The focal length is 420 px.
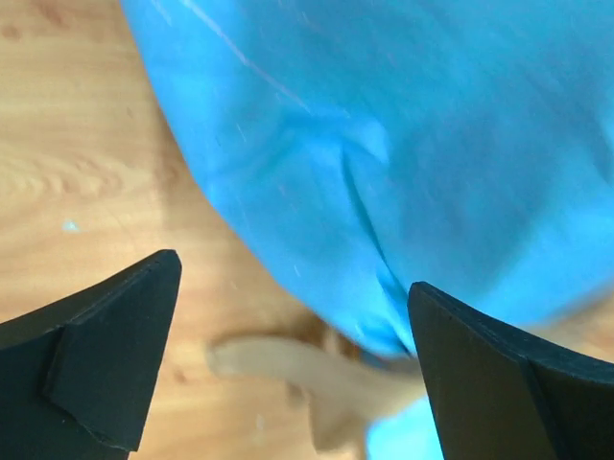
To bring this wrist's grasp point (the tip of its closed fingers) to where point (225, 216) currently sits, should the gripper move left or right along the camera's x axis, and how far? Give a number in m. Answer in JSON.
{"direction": "left", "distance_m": 0.031}

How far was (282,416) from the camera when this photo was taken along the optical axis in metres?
0.272

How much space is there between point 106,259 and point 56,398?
162 millimetres

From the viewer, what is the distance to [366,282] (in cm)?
18.5

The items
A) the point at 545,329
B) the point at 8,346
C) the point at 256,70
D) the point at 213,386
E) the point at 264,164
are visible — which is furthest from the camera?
the point at 545,329

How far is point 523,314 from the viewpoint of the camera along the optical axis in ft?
0.619

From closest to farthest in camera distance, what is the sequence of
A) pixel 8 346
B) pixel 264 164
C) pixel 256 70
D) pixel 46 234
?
pixel 8 346
pixel 256 70
pixel 264 164
pixel 46 234

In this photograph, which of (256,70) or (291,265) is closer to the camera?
(256,70)

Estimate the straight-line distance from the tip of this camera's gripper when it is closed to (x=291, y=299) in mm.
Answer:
102

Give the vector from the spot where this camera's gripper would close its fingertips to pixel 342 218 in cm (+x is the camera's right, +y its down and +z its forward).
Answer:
(2.3, -2.5, 3.6)

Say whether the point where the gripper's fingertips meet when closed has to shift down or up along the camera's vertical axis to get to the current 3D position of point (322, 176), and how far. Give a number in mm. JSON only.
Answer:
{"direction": "up", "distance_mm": 43}

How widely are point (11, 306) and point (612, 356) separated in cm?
39.9

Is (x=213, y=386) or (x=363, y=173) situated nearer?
(x=363, y=173)

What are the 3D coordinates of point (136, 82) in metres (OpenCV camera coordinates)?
(-0.084, -0.072, 0.200)

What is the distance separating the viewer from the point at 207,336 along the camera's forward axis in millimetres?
246

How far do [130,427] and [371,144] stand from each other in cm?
12.9

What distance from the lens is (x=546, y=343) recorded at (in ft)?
0.308

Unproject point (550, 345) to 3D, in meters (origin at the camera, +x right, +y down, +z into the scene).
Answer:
(0.053, 0.025, 0.092)

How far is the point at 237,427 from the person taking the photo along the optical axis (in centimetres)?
26.8

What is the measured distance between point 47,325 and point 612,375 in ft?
0.352

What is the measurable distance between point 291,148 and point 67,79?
0.381 ft

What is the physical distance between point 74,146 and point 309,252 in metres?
0.130

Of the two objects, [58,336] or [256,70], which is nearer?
[58,336]

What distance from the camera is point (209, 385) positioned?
256 mm

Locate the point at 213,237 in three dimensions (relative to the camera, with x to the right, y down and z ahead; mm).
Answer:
(-52, 4, 229)

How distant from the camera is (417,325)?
139mm

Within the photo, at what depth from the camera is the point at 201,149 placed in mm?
178
